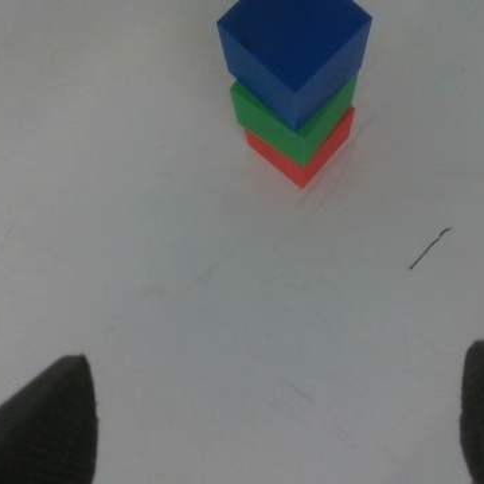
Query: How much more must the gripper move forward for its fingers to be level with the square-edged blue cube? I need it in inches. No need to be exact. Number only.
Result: 7
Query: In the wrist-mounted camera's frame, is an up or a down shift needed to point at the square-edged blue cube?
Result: up
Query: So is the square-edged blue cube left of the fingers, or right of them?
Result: right
